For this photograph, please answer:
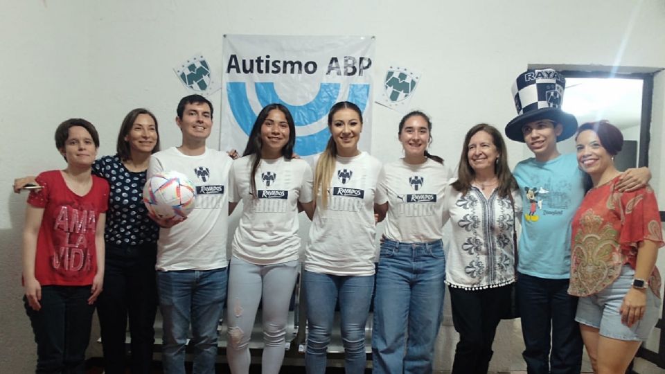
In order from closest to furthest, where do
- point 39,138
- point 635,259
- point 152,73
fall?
point 635,259 → point 39,138 → point 152,73

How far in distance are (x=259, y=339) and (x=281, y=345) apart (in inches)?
27.2

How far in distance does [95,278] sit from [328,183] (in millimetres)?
1238

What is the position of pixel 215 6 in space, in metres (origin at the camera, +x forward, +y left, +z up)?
(2.88, 0.86, 1.33)

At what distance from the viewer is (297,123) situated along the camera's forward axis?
287cm

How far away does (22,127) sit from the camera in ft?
7.50

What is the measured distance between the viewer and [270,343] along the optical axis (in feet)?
6.52

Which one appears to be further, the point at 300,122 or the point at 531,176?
the point at 300,122

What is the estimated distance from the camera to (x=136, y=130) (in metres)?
2.04

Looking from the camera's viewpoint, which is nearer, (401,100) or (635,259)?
(635,259)

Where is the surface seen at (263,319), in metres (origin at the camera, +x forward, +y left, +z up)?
(2.00, 0.35, -0.68)

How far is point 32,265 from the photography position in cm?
182

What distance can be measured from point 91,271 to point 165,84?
154 centimetres

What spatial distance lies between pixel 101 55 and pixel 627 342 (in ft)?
11.8

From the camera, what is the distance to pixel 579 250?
1.77 metres

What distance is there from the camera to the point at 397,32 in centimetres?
286

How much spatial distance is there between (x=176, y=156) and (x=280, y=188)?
553mm

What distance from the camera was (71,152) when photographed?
1.92 metres

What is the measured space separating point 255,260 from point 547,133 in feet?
5.22

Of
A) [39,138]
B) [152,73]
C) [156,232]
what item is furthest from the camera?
[152,73]

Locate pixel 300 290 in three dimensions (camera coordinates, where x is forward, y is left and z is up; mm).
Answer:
(2568, 211, -680)

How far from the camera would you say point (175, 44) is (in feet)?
9.48

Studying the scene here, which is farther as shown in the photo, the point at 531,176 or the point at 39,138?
the point at 39,138
